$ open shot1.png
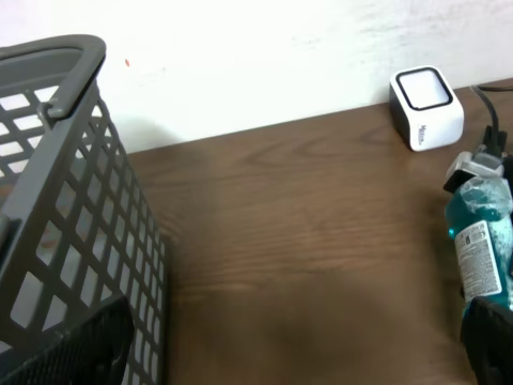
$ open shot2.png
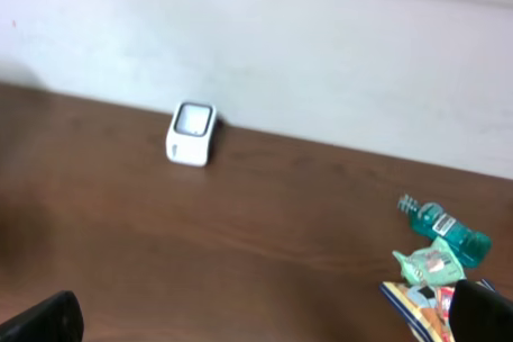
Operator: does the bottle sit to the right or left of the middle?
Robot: Right
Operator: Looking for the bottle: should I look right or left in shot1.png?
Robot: Right
